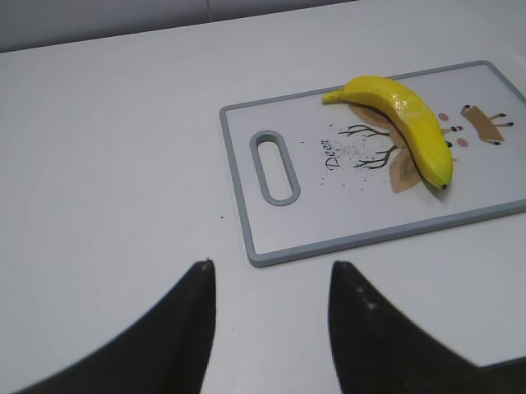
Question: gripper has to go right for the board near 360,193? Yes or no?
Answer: yes

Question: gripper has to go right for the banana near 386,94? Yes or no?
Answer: yes

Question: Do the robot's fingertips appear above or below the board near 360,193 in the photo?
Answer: below

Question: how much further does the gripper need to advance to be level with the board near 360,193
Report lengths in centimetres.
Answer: 28.5 centimetres

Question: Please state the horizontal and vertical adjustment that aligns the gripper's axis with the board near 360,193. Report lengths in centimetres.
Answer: right: 9.4 centimetres; down: 8.1 centimetres

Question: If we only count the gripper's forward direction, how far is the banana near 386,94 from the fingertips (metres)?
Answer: 0.371 metres

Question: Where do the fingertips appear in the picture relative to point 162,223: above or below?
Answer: below

